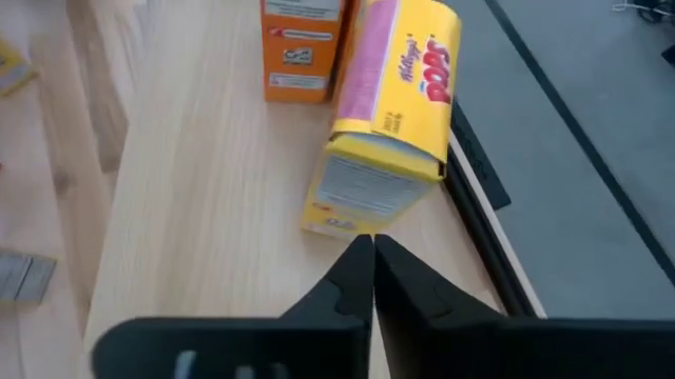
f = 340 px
Question: Looking at this frame, how far are the fingertips from the orange box at pixel (301,22) in centimetres? Digits only.
Answer: 12.8

